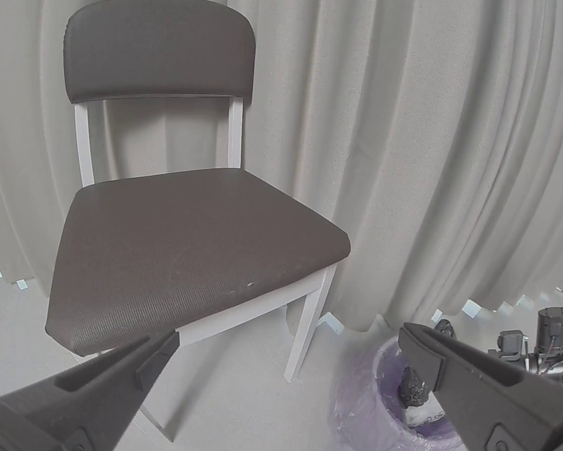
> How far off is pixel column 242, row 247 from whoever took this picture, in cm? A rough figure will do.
30 centimetres
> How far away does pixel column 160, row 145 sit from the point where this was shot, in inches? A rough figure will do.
20 inches
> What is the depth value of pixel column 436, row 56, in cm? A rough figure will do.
36 centimetres
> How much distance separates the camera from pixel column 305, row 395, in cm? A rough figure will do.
54 centimetres
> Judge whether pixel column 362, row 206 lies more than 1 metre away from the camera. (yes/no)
No
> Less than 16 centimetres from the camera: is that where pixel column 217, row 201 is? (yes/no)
No
